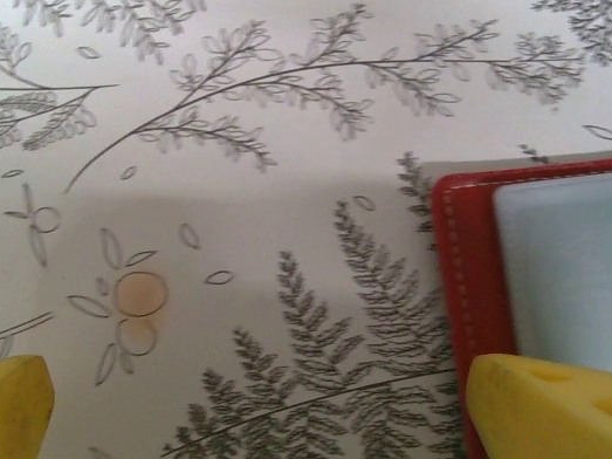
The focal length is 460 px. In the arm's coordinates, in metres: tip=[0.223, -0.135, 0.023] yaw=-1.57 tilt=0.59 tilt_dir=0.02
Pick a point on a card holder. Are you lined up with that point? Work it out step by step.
Card holder: at (462, 278)
Where the gripper would land: (276, 361)
Gap right in the image ≈ 0.043 m
Gap up in the image ≈ 0.018 m
Image right, in the arm's axes = (cos(yaw), sin(yaw)) = (cos(-1.57), sin(-1.57)) = (0.001, -1.000)
Image up, in the arm's axes = (-sin(yaw), cos(yaw)) = (1.000, 0.001)
Move = gap right × image right + gap up × image up = 0.043 × (0.001, -1.000) + 0.018 × (1.000, 0.001) = (0.018, -0.043) m
Target = tip + move = (0.223, -0.135) + (0.018, -0.043) = (0.241, -0.178) m
Length of the move = √(0.018² + (-0.043)²) = 0.047 m
Lined up (within 0.02 m)? 0.047 ≥ 0.02, so no
